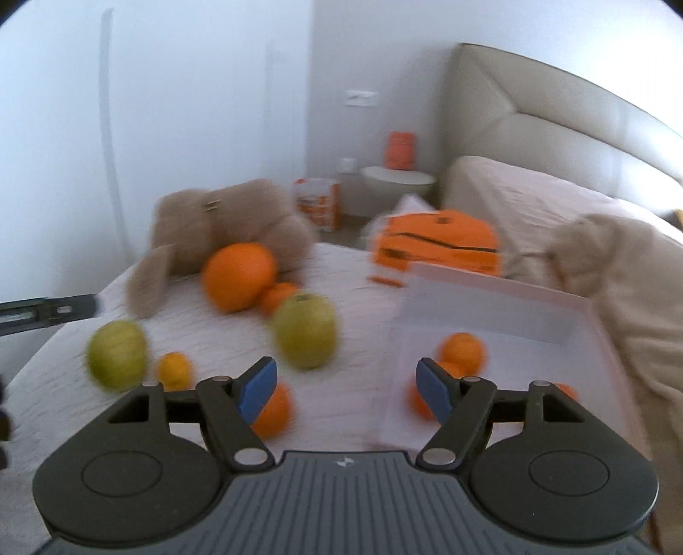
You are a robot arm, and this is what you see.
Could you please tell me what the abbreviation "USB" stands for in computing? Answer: Universal Serial Bus
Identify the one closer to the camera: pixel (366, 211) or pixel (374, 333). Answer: pixel (374, 333)
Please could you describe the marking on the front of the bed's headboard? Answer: Curved seam lines
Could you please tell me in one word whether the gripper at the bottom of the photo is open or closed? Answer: Open
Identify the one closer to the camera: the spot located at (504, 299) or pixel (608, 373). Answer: pixel (608, 373)
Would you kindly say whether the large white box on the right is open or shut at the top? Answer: Open at the top
